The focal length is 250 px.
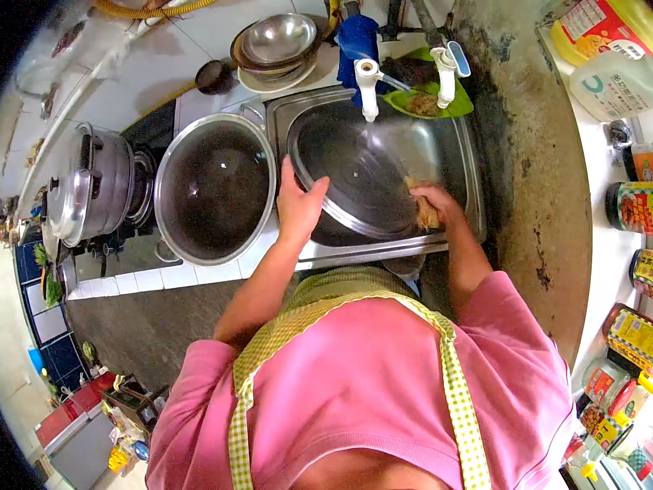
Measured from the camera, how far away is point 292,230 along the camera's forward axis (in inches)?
13.69

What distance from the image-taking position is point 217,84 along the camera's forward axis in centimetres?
51.0

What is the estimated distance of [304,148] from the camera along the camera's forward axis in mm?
480

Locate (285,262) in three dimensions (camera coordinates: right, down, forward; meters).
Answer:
(-0.056, 0.024, 0.344)

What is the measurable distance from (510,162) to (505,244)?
0.590ft

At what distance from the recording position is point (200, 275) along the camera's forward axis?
2.106 feet

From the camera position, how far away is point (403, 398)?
159 millimetres

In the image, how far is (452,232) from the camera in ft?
1.446

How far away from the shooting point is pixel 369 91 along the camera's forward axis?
31.0 cm

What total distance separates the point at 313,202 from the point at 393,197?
208 mm

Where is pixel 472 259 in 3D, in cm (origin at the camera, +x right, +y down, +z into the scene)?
(25.5, 2.4, 38.6)

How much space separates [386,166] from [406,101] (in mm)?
175

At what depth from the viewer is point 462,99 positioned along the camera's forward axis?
460 millimetres

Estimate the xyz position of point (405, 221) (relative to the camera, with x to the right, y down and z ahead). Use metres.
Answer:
(0.158, -0.048, 0.487)

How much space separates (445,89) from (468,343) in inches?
12.45

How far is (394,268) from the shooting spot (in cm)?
101.2
